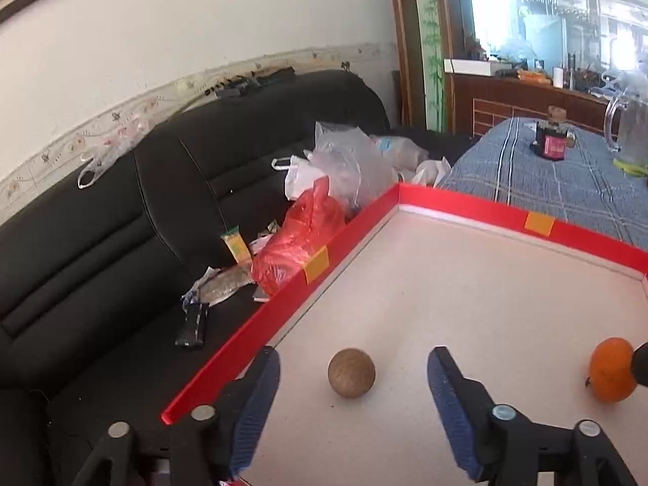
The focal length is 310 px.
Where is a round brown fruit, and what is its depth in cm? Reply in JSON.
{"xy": [351, 372], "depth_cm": 13.2}
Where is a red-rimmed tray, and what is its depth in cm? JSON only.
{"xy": [477, 207], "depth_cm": 25.1}
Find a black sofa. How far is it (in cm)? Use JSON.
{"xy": [96, 233], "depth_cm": 61.5}
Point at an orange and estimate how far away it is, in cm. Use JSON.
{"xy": [610, 370], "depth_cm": 10.8}
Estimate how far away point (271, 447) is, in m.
0.122
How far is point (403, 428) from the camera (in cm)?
12.6
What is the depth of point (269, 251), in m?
0.627
